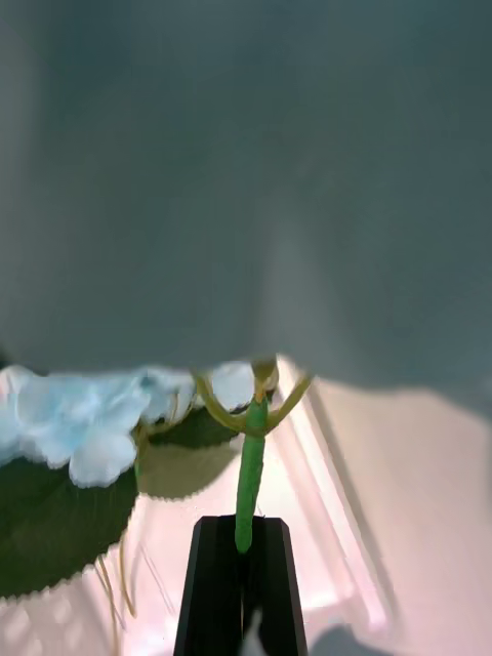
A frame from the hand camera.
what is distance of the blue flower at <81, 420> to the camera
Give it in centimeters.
22cm
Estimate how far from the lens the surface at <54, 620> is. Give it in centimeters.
32cm
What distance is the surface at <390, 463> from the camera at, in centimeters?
34cm
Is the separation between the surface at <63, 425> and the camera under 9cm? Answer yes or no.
No
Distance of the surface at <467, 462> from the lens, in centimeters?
34cm
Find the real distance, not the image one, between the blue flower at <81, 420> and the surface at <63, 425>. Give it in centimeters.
1cm
